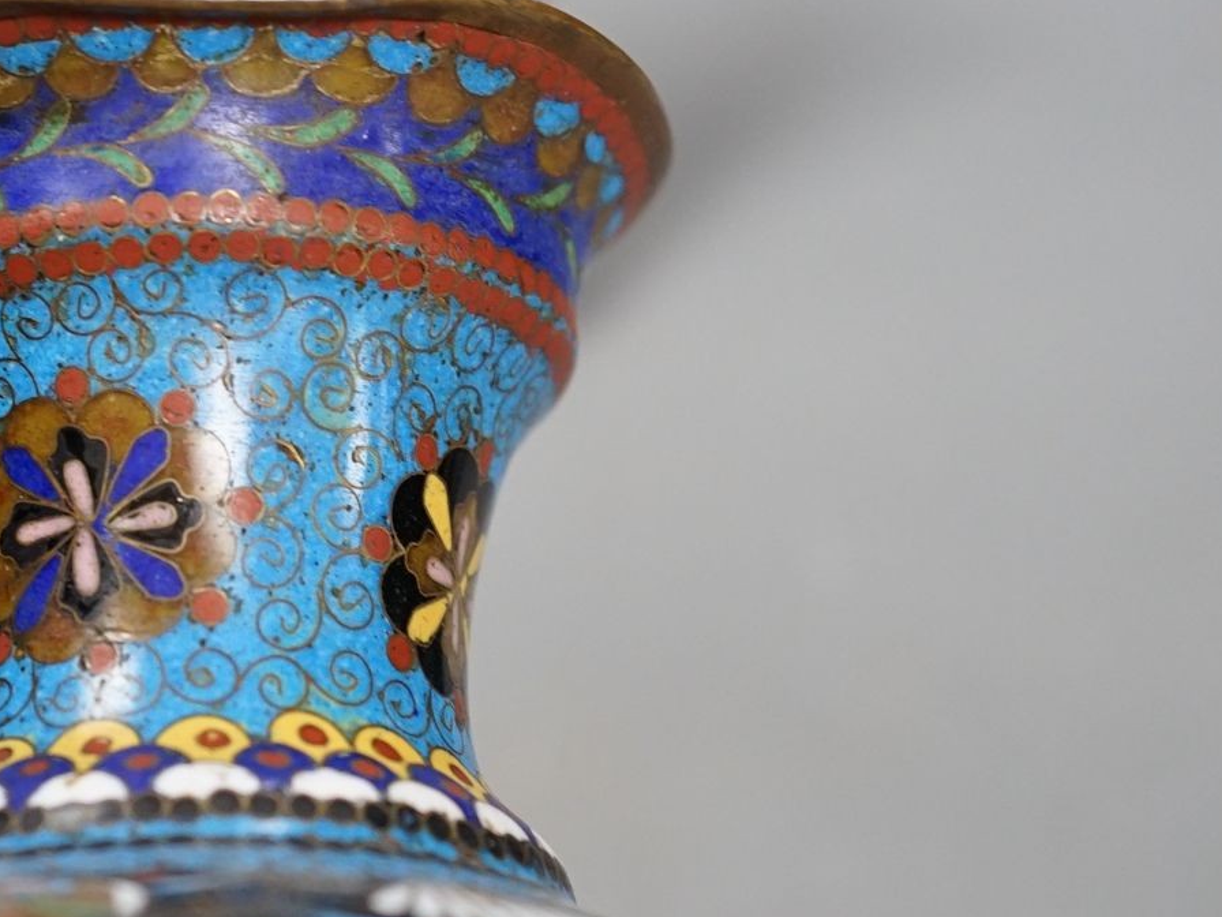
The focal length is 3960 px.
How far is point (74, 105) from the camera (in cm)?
36.4
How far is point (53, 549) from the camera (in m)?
0.37
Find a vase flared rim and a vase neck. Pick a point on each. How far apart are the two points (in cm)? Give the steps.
Vase flared rim: pixel (198, 10), depth ≈ 35.9 cm
Vase neck: pixel (203, 401), depth ≈ 36.5 cm
Gap in the image plane ≈ 3.5 cm
Depth gap = 36.5 - 35.9 = 0.6 cm
Total distance = √(gap in the image plane² + depth gap²) = √(3.5² + 0.6²) = 3.6 cm
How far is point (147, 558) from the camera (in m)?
0.36
